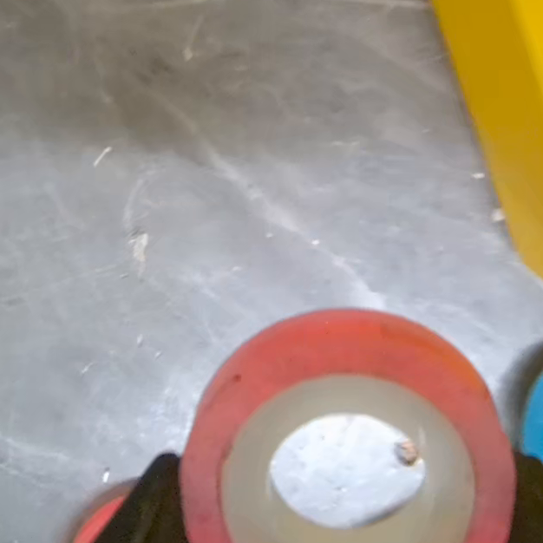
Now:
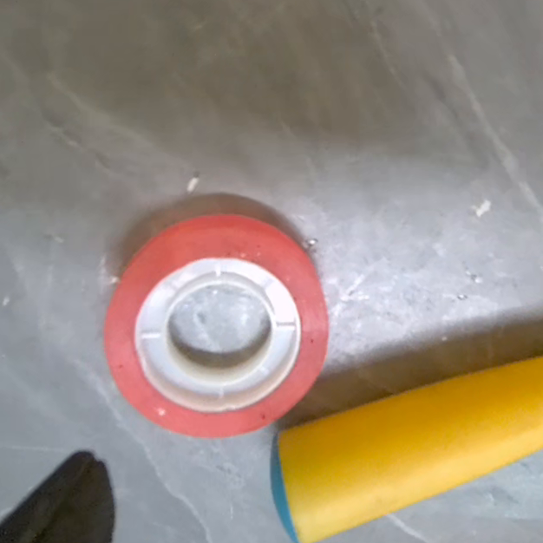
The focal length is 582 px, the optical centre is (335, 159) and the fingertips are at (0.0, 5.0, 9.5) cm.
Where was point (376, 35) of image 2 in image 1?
[214, 338]
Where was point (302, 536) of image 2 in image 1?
out of view
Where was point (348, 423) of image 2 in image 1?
out of view
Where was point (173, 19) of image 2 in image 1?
[67, 369]
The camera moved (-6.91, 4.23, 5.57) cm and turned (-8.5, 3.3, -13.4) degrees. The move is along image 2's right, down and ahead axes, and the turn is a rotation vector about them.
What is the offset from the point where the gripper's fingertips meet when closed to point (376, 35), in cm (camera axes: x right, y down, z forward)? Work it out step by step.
Match in image 1: (214, 338)
Lens distortion: small
With the camera's turn undone = (214, 338) rotated by (8.5, -3.3, 13.4) degrees = (155, 214)
Shift in x = 155 − 376 = -221 px
Pixels from centre = 155 − 335 = -180 px
Depth = (focal length × move right − pixels from centre × move ahead) ÷ shift = (582 × (-6.91) − (-180) × 5.57) ÷ (-221) = (-4021.62 − (-1002.6)) ÷ (-221) = -3019.02 ÷ (-221) = 13.7 cm
Right of the camera ≈ 1.0 cm
Down from the camera ≈ -2.7 cm
From the fingertips = (right, down, depth) − fingertips = (1.0, -2.7, 13.7) − (0.0, 5.0, 9.5) = (1.0, -7.7, 4.2) cm
Between the fingers? no
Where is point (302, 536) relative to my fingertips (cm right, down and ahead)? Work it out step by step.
Match in image 1: out of view, so can't triangulate
Depth ≈ 14.1 cm
Right of the camera ≈ -0.8 cm
Down from the camera ≈ 8.6 cm
From the fingertips = (right, down, depth) − fingertips = (-0.8, 8.6, 14.1) − (0.0, 5.0, 9.5) = (-0.8, 3.6, 4.6) cm
Between the fingers? no
